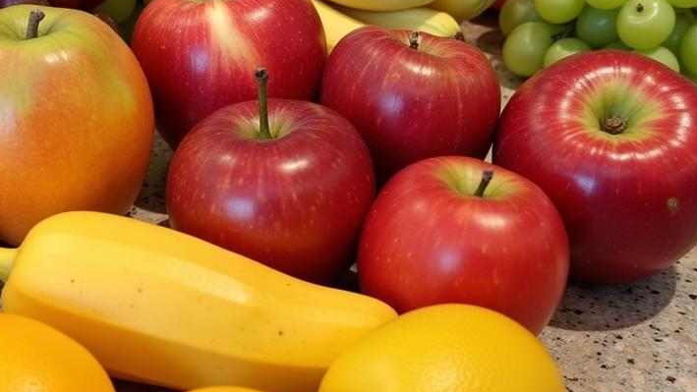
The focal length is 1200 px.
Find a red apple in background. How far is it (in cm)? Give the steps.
Position in the image: (619, 159)
Opposite edges: (547, 69), (689, 248)
Size in pixels = √((689 − 547)² + (248 − 69)²) = 228 px
Physical size ≈ 8.7 cm
Depth = focal length × physical size ÷ size in pixels = 1200 × 8.7 ÷ 228 = 45.8 cm
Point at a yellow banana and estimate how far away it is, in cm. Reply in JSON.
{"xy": [174, 304], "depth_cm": 39.9}
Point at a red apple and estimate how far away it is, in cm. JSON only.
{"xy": [37, 118], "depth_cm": 44.7}
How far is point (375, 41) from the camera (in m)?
0.49
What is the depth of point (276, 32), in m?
0.51
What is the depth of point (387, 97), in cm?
47.7
